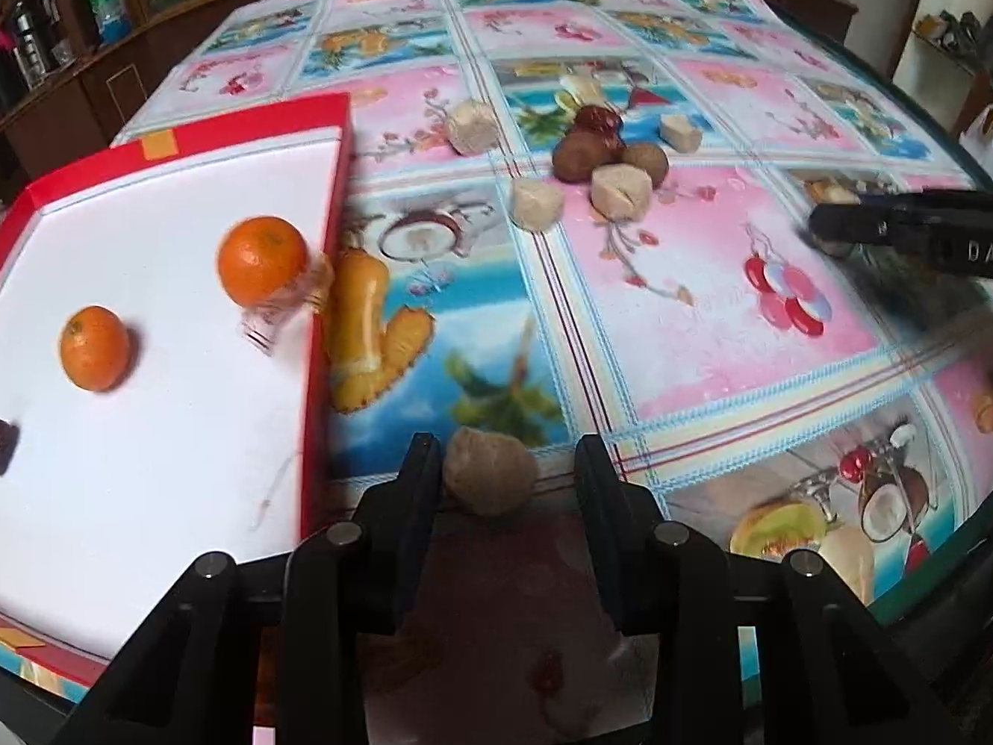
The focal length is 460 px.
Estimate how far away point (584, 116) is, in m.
0.226
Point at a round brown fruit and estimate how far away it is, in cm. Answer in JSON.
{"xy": [489, 469], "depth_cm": 11.4}
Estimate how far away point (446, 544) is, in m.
0.117
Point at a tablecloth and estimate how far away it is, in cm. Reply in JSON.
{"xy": [663, 300], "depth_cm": 16.7}
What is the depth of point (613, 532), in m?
0.079
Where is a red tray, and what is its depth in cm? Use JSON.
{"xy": [334, 173], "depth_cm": 17.1}
